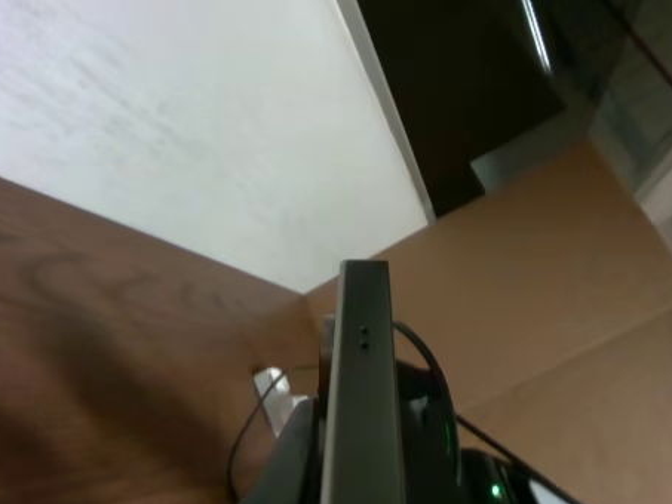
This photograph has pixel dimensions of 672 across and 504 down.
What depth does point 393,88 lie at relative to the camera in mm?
705

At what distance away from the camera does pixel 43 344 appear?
1.398ft

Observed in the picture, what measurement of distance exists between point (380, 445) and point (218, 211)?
66.1cm

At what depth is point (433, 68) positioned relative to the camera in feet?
2.323

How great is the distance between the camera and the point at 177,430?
527 millimetres

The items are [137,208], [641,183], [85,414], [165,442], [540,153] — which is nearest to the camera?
[85,414]

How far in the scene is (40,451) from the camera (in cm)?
37.3

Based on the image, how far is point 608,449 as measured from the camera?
0.857 meters

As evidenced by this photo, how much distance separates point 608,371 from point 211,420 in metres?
0.741

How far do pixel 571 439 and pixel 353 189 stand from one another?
2.064 ft

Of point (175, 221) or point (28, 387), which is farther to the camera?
point (175, 221)

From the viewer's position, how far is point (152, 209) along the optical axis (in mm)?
631

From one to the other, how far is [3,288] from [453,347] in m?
0.807

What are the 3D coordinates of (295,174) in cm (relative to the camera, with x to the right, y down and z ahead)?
(-5.6, -11.2, 70.4)

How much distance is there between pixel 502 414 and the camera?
93.7 centimetres

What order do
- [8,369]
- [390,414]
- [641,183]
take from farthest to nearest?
[641,183] > [8,369] > [390,414]

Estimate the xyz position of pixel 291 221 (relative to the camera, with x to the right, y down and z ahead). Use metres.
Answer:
(-0.074, -0.052, 0.834)

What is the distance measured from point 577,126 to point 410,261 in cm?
48.5

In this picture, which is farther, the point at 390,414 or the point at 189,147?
the point at 189,147

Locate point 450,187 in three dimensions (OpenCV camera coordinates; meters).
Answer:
(0.267, -0.150, 1.108)

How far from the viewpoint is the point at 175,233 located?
709 mm

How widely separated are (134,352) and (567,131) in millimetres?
979

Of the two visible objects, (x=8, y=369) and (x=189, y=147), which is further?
(x=189, y=147)
